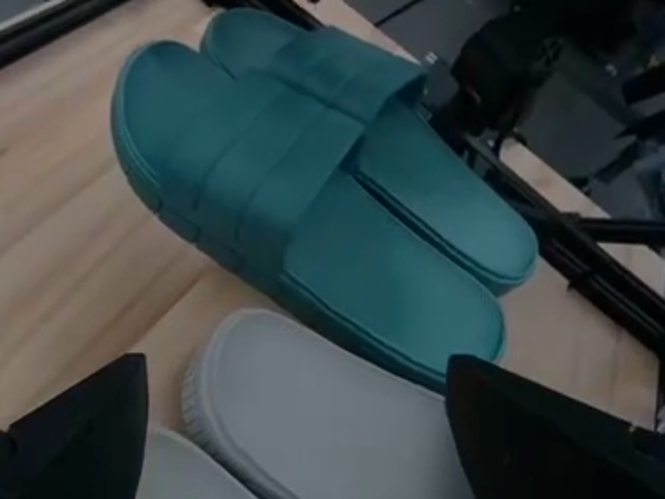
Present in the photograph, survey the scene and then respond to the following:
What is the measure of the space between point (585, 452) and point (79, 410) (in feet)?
0.210

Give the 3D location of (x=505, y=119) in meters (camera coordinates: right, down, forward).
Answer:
(0.172, -0.131, 0.644)

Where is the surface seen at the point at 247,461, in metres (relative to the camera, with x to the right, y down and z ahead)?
(-0.035, 0.088, 0.237)

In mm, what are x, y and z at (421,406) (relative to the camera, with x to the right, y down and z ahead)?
(43, 79, 303)

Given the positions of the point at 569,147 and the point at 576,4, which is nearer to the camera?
the point at 576,4

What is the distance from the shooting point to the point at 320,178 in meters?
0.297

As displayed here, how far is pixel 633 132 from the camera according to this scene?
2184mm

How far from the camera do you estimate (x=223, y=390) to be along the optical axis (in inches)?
9.71

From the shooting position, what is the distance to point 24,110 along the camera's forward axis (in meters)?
0.480

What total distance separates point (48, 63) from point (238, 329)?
39.4 cm

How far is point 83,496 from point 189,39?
2.097 ft

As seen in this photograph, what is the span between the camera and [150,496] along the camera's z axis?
20.8cm

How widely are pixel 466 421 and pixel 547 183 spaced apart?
2.654 feet

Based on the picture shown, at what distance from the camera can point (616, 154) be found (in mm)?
2178

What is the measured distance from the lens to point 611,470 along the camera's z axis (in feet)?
0.229

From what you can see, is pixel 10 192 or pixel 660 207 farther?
pixel 660 207

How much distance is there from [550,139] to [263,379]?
2132 mm

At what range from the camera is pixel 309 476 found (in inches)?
9.91

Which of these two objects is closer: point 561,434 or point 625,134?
point 561,434

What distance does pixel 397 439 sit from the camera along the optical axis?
0.940ft

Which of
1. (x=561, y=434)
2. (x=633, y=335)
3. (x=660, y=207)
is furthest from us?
(x=660, y=207)

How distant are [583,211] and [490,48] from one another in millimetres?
355

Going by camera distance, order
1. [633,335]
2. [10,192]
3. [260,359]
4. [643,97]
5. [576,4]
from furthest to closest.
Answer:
1. [643,97]
2. [633,335]
3. [576,4]
4. [10,192]
5. [260,359]
